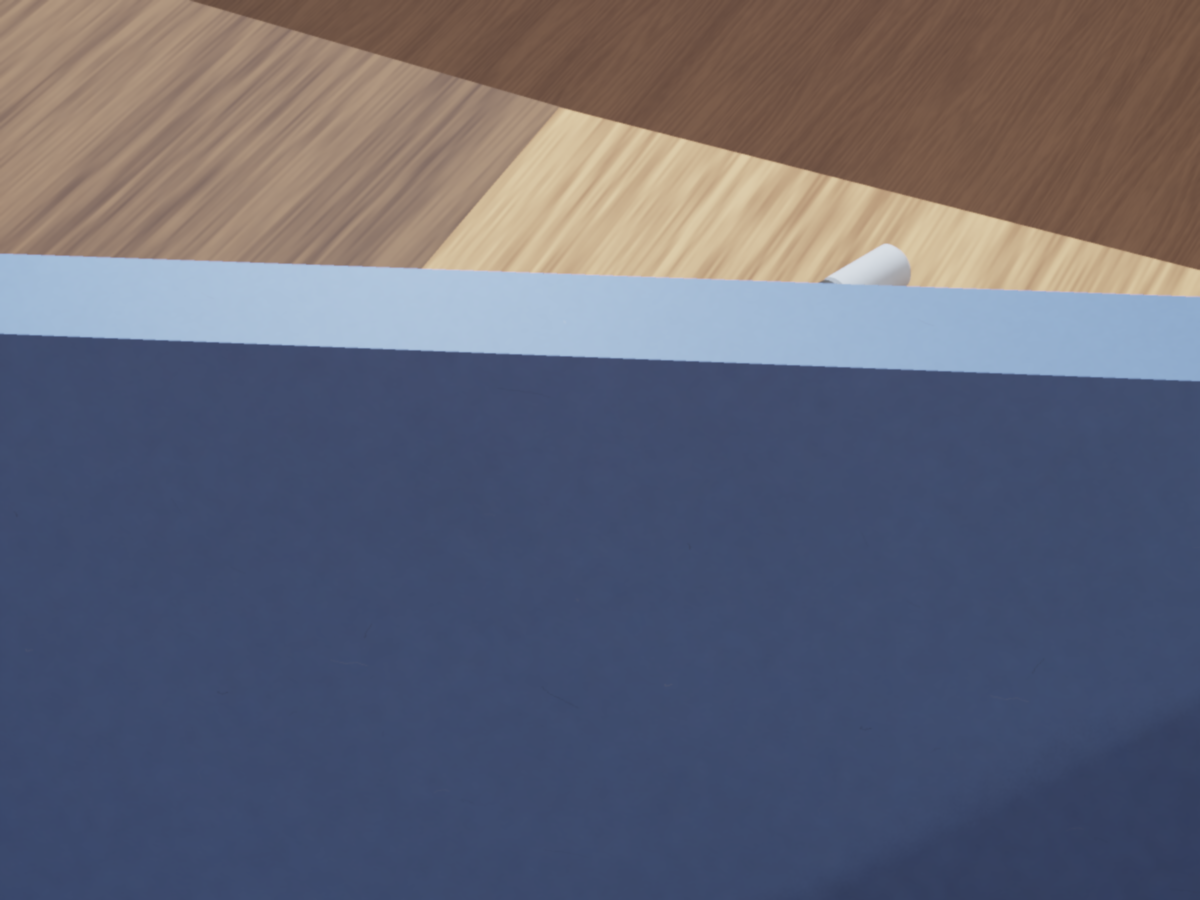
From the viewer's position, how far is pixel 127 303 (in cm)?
26.9

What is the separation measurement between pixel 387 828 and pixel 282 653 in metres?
0.031

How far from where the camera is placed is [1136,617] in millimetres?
275

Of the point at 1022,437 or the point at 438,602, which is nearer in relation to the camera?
the point at 1022,437

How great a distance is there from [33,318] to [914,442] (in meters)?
0.089

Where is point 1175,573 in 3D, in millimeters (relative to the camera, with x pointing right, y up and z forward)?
(58, -13, 270)

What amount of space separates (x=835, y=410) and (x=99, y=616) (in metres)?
0.088

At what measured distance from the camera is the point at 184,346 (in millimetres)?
265

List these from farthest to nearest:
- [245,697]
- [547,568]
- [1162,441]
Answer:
[245,697] → [547,568] → [1162,441]

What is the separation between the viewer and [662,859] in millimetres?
311

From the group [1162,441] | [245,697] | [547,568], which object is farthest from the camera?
[245,697]

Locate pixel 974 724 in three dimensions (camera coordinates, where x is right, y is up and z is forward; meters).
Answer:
(0.041, -0.030, 0.289)

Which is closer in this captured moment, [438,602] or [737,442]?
[737,442]

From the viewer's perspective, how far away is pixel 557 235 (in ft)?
1.536

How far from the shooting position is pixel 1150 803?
294mm

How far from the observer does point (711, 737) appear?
295 mm

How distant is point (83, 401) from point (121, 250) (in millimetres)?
207

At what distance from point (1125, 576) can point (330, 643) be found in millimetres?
86

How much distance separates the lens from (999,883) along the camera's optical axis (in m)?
0.307

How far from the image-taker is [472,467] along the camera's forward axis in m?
0.271

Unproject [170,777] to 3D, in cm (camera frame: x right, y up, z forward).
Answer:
(-5.0, -3.8, 31.1)

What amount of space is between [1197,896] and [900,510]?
0.069 metres
